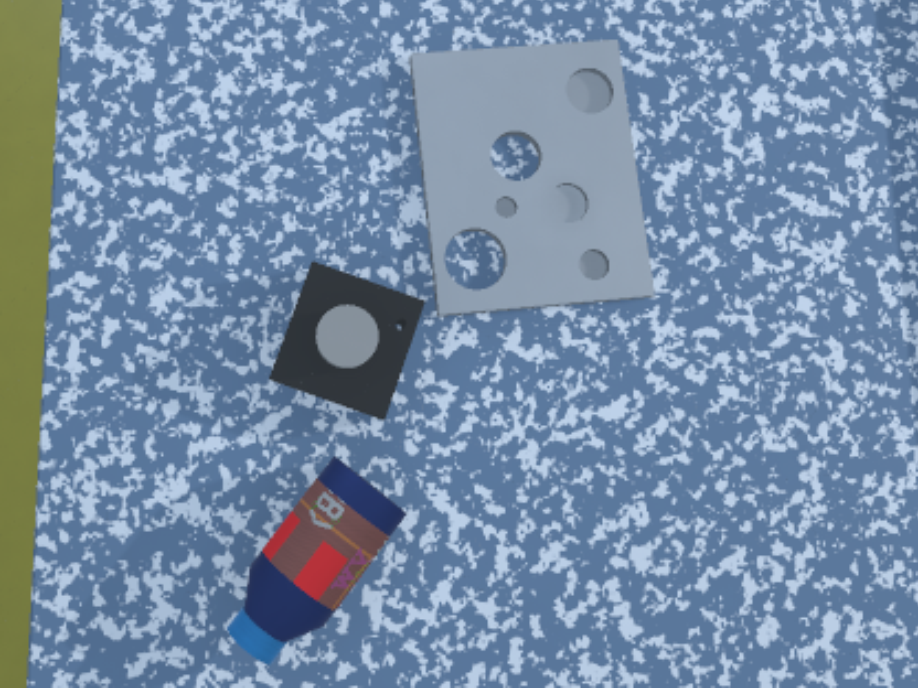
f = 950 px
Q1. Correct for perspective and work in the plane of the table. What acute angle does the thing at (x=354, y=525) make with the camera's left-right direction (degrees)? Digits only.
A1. 53

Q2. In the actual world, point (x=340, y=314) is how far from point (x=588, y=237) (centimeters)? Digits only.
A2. 16.1

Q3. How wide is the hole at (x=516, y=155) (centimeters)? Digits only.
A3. 3.1

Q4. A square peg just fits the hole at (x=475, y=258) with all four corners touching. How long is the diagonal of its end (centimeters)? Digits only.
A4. 3.7

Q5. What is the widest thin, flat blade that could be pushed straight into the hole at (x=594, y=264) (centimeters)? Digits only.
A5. 1.8

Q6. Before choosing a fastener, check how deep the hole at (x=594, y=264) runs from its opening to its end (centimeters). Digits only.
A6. 0.6

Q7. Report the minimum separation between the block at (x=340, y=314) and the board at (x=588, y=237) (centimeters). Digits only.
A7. 1.0

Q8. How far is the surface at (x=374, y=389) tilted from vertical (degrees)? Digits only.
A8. 90

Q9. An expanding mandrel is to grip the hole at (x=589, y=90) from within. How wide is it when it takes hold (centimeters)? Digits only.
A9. 2.9

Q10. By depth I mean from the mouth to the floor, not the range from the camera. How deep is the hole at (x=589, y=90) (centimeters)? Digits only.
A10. 0.6

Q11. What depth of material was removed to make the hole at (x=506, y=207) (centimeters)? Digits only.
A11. 0.6

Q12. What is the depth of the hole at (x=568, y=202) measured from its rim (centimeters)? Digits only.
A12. 0.5

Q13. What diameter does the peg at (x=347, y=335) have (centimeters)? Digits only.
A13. 3.4

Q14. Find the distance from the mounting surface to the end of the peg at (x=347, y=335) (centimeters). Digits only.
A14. 1.5

